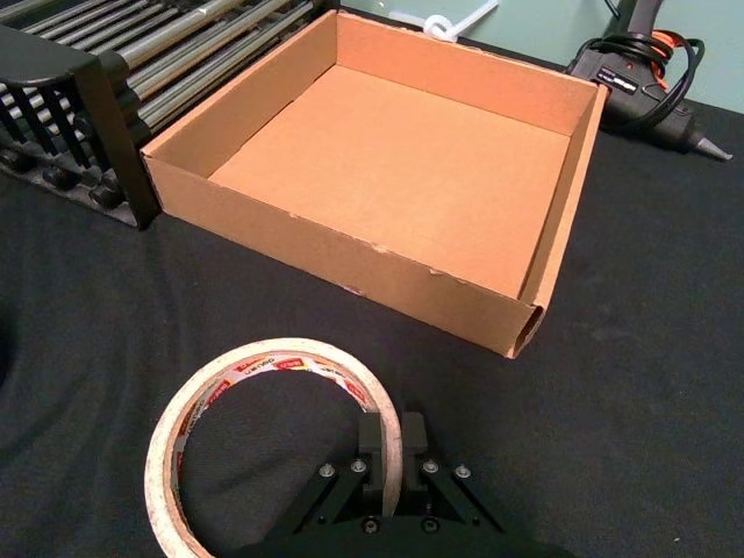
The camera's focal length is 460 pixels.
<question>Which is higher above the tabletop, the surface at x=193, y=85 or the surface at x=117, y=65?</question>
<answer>the surface at x=117, y=65</answer>
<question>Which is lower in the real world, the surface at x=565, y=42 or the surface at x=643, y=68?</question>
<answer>the surface at x=565, y=42</answer>
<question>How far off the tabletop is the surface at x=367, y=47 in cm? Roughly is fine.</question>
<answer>about 2 centimeters</answer>
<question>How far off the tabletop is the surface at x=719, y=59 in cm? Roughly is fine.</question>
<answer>about 3 centimeters</answer>
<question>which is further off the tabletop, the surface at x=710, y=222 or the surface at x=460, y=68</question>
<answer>the surface at x=460, y=68</answer>
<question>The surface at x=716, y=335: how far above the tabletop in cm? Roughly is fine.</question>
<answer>about 0 centimeters</answer>
